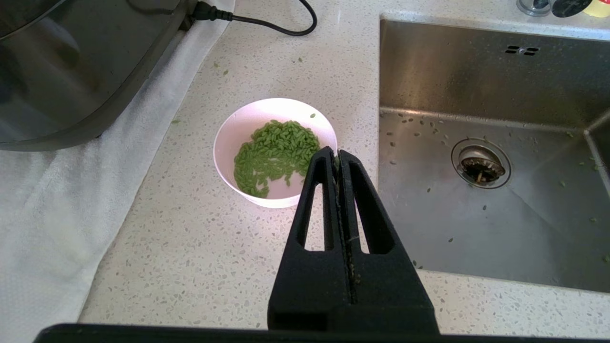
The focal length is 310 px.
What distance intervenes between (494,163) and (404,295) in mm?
649

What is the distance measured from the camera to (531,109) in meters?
0.608

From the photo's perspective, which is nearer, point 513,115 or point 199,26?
point 199,26

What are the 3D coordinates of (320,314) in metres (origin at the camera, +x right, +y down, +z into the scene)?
(0.003, 0.030, 0.064)

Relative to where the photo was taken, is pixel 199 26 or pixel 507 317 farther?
pixel 199 26

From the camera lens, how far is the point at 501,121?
641 mm

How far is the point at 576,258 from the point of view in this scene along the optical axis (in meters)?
0.516

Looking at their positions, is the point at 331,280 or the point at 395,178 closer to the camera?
the point at 331,280

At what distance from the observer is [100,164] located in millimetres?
330

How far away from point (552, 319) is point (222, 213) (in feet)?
1.048

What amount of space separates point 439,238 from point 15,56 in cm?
57.4

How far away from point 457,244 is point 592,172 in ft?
1.097

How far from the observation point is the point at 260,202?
0.958ft

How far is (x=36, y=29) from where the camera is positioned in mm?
209

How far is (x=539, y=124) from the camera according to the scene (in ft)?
2.088

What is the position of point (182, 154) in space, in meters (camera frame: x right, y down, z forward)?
(-0.141, -0.021, 0.347)

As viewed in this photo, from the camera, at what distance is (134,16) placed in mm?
298

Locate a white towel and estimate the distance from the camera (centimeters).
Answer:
(56, 199), 31.0 centimeters
